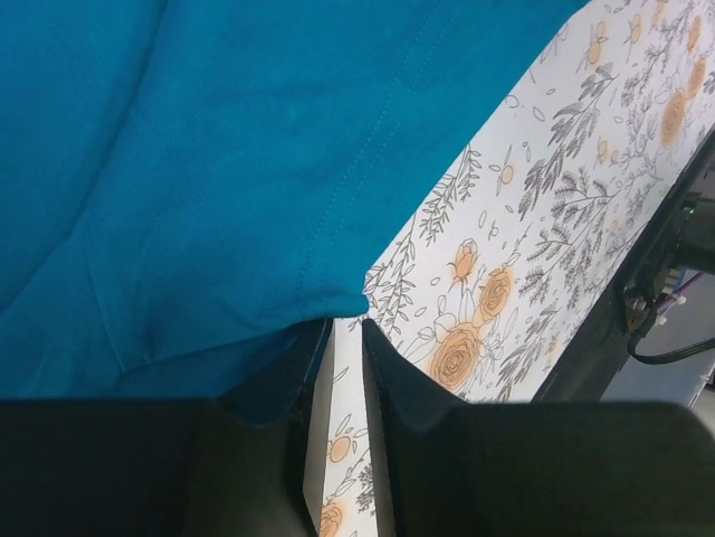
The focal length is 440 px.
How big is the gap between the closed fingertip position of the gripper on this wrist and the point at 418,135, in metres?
0.073

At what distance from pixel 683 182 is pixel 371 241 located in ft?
1.190

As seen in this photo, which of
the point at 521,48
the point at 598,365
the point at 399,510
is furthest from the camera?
the point at 598,365

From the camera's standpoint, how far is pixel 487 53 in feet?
0.558

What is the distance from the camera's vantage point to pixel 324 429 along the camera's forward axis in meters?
0.121

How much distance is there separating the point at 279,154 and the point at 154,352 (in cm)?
6.5

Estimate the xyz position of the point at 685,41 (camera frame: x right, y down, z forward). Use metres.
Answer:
(0.232, -0.158, 0.298)

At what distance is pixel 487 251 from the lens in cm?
22.2

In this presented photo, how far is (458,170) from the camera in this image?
7.52 inches

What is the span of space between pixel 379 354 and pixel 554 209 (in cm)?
19.3

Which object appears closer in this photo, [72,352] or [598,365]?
[72,352]

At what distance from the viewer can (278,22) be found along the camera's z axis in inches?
4.49

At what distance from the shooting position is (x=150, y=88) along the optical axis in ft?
0.322

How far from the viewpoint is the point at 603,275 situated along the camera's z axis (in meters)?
0.326

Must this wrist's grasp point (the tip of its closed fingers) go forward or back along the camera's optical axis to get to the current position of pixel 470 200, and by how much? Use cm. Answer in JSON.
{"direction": "forward", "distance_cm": 5.2}

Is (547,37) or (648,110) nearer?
(547,37)

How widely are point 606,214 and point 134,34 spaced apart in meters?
0.301

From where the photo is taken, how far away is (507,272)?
0.239 m

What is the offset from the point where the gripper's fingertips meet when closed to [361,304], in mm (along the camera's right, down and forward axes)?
(6, -6, 13)

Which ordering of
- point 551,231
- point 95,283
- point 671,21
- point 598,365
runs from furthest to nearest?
point 598,365 > point 671,21 > point 551,231 > point 95,283

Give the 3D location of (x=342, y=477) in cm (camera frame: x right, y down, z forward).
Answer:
(-0.3, 9.4, 20.2)

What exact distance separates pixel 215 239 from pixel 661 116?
33.7cm

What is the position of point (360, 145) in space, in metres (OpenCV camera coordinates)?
(0.004, -0.042, 0.145)

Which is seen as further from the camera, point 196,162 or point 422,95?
point 422,95

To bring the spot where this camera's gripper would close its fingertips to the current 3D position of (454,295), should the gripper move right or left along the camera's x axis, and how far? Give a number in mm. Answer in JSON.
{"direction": "right", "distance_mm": 53}

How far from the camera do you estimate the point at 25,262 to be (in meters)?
0.099

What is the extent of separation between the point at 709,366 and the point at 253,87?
34.94 inches
